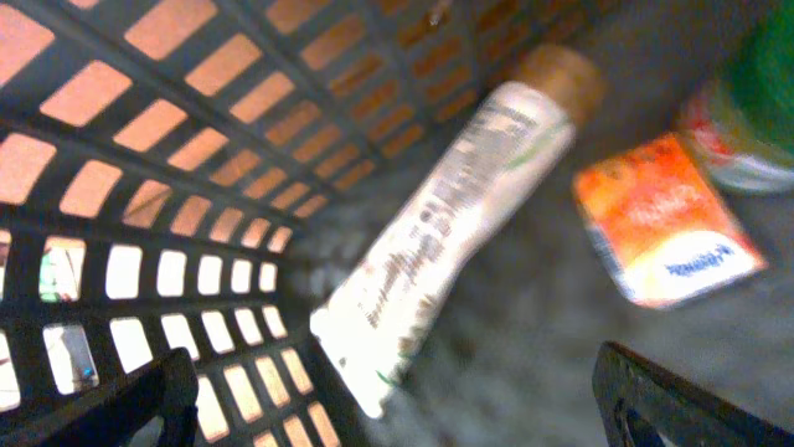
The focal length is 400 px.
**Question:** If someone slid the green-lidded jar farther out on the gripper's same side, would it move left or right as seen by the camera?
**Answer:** right

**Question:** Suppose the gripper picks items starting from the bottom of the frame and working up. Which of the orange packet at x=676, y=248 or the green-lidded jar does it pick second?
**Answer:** the green-lidded jar

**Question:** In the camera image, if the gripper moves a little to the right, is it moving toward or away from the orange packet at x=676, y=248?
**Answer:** toward

